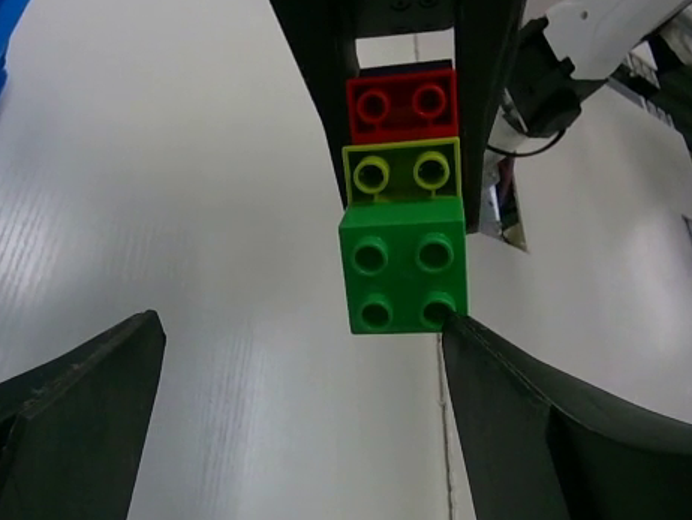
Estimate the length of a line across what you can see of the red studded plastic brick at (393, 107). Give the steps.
Physical span: about 3.1 cm
Edges: (350, 111), (456, 102)
Span in the image = sqrt((456 - 350)^2 + (111 - 102)^2) = 106 px
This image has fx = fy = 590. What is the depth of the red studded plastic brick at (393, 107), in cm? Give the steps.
Depth = focal length * physical span / span in the image = 590 * 3.1 / 106 = 17.3 cm
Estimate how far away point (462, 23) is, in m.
0.17
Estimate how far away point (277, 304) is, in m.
0.43
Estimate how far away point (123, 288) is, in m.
0.37
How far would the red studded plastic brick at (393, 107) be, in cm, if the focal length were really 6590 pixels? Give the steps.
Depth = focal length * physical span / span in the image = 6590 * 3.1 / 106 = 192.7 cm
